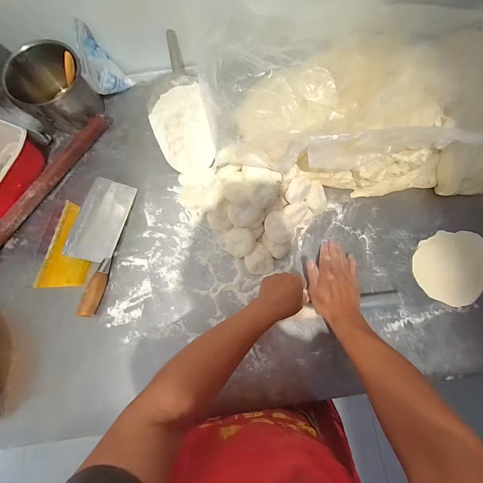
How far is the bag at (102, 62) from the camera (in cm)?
53.2
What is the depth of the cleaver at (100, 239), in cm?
50.2
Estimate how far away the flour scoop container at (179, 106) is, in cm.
52.8
